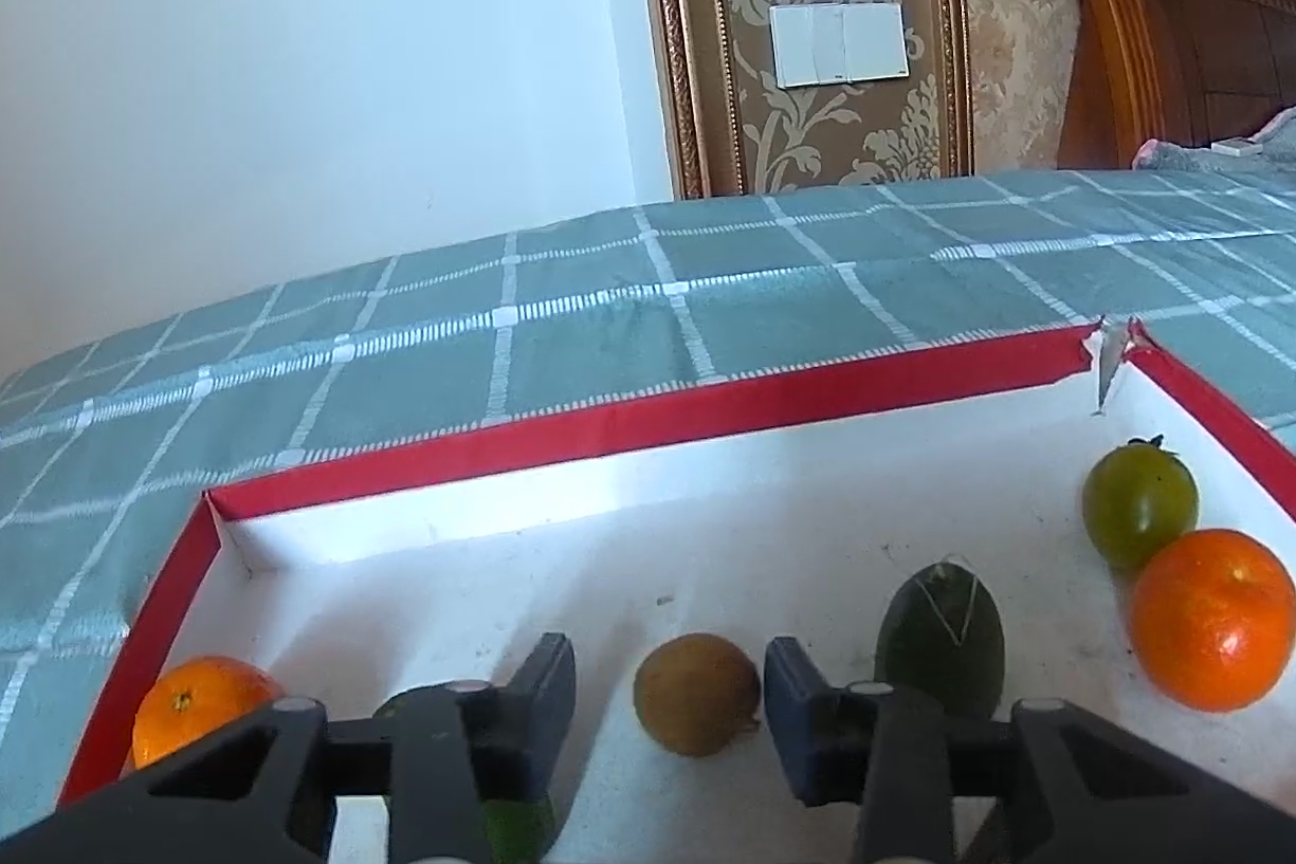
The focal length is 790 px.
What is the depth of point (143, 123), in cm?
57.8
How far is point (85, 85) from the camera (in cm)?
53.3
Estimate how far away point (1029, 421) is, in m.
0.252
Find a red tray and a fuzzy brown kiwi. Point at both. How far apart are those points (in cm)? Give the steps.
Red tray: pixel (536, 427), depth ≈ 23.5 cm
Fuzzy brown kiwi: pixel (697, 694), depth ≈ 15.6 cm
Difference in the image plane ≈ 7.3 cm
Depth difference = 23.5 − 15.6 = 7.9 cm
Total distance = √(difference in the image plane² + depth difference²) = √(7.3² + 7.9²) = 10.8 cm
